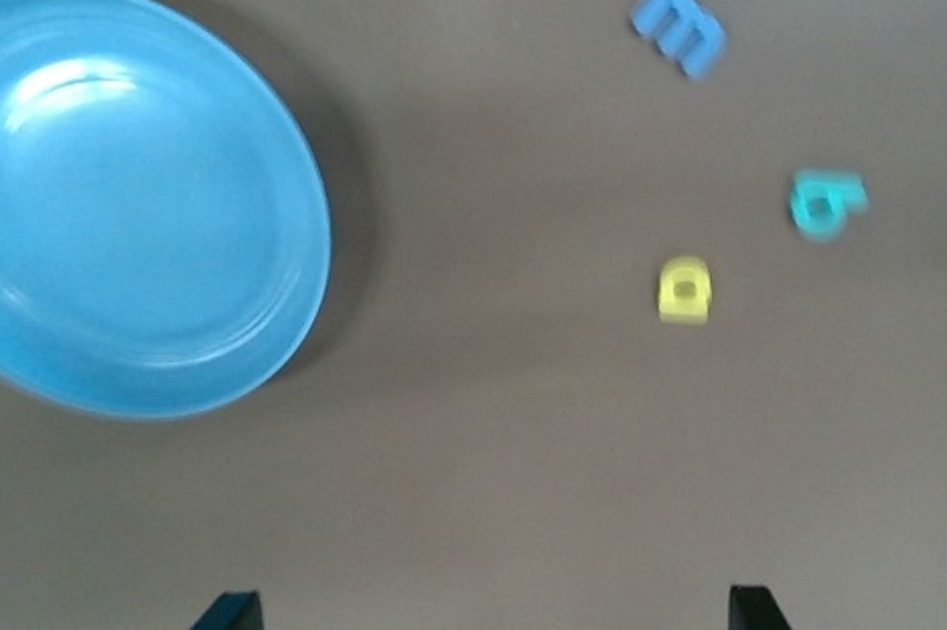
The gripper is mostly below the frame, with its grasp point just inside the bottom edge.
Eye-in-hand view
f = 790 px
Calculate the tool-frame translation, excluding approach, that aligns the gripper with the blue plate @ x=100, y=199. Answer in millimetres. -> 197 millimetres to the left; 94 millimetres up.
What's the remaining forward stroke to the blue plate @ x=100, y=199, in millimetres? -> 204 millimetres.
